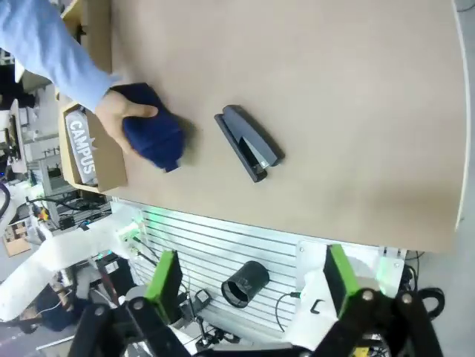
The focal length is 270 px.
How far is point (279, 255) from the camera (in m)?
0.605
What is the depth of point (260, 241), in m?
0.628
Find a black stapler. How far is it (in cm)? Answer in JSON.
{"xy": [254, 148], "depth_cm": 37.3}
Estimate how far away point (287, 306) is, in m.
0.625
